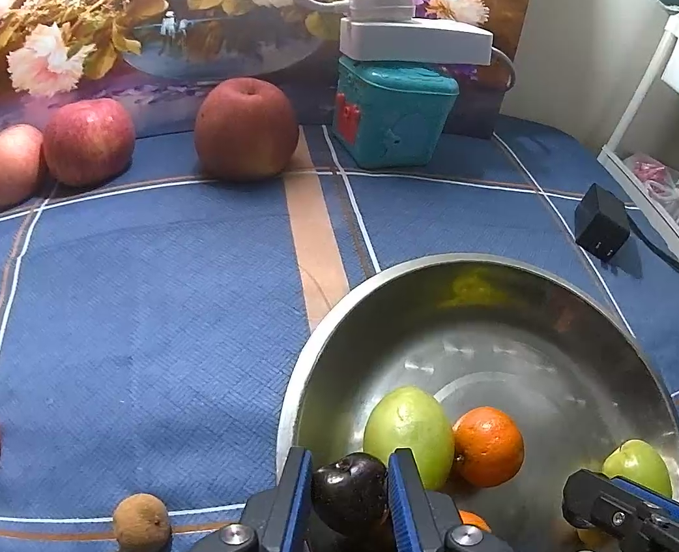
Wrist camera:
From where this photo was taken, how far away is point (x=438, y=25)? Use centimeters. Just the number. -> 26.0
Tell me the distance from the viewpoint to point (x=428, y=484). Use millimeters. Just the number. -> 132
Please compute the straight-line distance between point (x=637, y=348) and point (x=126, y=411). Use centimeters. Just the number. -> 29.2
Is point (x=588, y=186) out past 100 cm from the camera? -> No.
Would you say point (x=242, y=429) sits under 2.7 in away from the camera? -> No.
